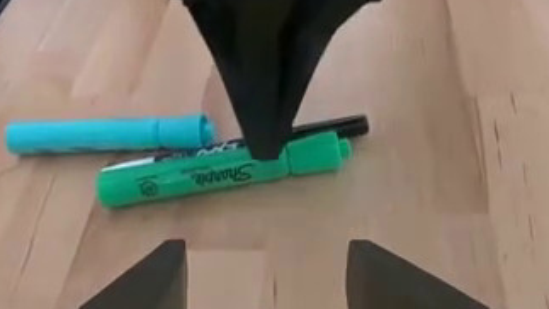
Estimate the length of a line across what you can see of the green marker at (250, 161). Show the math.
Actual size: about 12.3 cm
Opposite edges: (95, 188), (348, 145)
Size in the image = sqrt((348 - 95)^2 + (188 - 145)^2) = 257 px
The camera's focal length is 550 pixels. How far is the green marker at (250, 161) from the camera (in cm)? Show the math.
Depth = focal length * actual size / size in the image = 550 * 12.3 / 257 = 26.3 cm
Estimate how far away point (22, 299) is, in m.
0.249
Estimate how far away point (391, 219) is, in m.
0.234
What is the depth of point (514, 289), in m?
0.203
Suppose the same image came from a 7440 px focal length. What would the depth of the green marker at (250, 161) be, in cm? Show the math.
Depth = focal length * actual size / size in the image = 7440 * 12.3 / 257 = 356.1 cm
